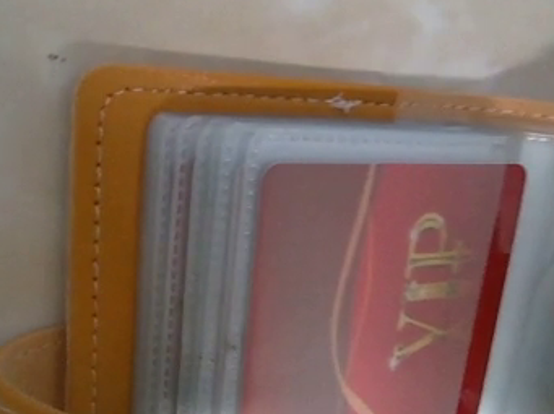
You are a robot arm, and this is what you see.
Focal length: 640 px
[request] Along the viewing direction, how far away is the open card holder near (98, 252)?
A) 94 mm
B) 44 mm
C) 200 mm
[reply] A
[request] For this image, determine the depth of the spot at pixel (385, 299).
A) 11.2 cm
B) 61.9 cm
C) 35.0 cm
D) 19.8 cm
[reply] A
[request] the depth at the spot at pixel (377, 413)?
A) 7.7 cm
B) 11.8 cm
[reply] B
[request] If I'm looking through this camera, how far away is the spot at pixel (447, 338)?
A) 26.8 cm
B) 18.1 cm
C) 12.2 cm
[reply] C
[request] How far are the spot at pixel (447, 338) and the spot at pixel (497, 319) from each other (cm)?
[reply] 1.4 cm
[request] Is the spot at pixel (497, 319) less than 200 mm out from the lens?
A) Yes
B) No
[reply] A
